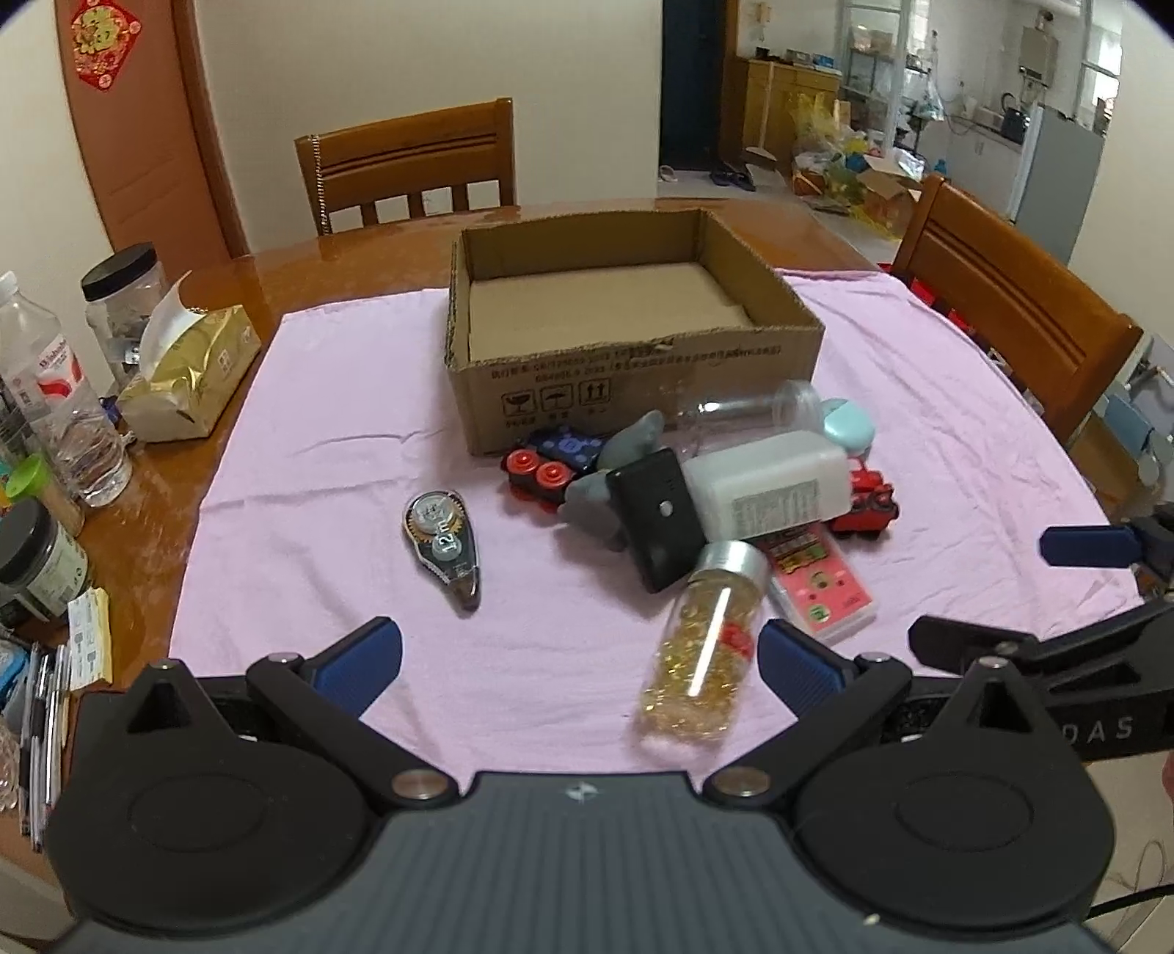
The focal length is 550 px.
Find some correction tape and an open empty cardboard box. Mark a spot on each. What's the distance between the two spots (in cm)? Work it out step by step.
Correction tape: pixel (442, 547), depth: about 30.5 cm
Open empty cardboard box: pixel (632, 368), depth: about 33.1 cm
Gap in the image plane: about 15.5 cm
Depth gap = 33.1 - 30.5 = 2.6 cm
Total distance = sqrt(gap in the image plane^2 + depth gap^2) = sqrt(15.5^2 + 2.6^2) = 15.7 cm
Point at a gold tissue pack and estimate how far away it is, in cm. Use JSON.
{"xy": [188, 375], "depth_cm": 36.5}
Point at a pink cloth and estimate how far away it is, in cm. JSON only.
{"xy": [309, 558], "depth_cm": 31.0}
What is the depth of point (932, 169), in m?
3.298
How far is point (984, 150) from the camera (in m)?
2.855
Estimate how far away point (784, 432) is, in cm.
33.3
